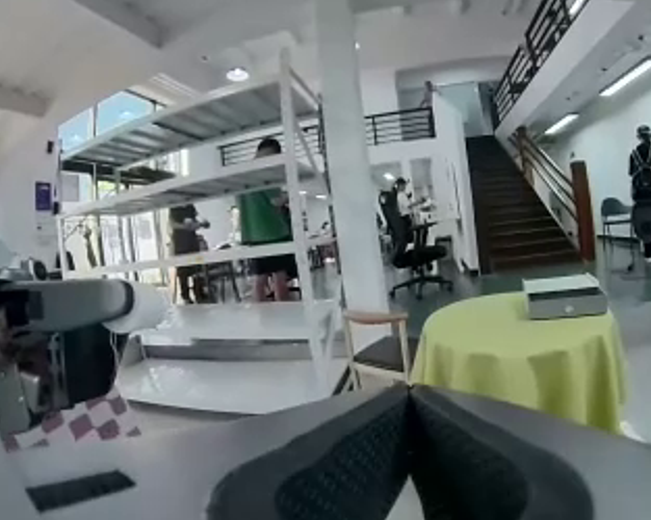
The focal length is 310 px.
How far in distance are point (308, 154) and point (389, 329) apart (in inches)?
48.48

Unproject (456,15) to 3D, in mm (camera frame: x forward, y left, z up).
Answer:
(6405, -3130, 6541)

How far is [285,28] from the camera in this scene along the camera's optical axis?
2.100 m

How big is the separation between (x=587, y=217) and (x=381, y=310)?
10.091 ft

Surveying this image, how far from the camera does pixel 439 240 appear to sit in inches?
174.25

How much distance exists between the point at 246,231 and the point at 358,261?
1.145 meters

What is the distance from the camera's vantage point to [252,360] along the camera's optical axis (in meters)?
2.549

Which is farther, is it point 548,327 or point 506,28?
point 506,28

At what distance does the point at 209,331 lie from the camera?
5.985 ft

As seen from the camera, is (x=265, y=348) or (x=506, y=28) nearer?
(x=265, y=348)

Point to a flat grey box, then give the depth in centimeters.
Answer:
[564, 294], 81.7 centimeters

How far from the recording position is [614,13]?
1.472m

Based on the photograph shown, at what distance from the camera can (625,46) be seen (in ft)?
6.676

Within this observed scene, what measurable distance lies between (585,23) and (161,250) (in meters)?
8.739

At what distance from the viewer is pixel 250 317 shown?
6.724ft

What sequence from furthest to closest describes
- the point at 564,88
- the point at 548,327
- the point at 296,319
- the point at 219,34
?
the point at 564,88
the point at 219,34
the point at 296,319
the point at 548,327

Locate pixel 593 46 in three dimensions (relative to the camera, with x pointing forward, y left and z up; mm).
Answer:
(1965, -2568, 2167)

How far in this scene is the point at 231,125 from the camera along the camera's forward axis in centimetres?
215.9
